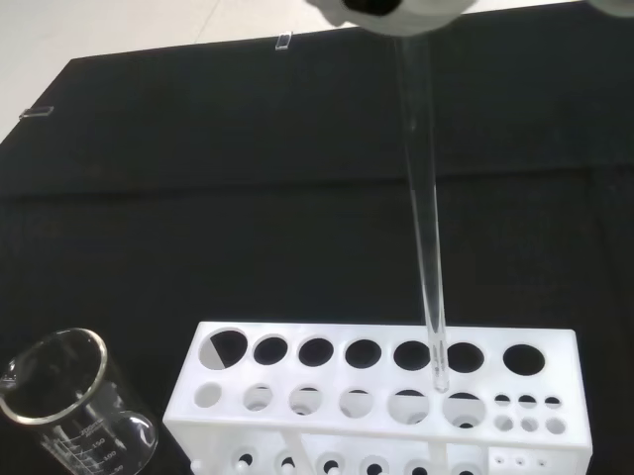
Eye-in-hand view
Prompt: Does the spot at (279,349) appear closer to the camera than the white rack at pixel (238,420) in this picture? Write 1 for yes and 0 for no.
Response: 0

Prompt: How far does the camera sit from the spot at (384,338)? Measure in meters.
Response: That's 0.362 meters.

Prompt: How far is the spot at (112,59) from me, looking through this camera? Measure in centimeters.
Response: Somewhere near 92.2 centimeters.

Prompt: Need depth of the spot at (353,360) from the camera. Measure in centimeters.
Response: 39.4 centimeters from the camera.

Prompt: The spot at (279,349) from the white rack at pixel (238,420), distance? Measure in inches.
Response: It comes to 3.0 inches.

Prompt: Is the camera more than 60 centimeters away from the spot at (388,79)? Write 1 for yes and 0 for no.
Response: 1

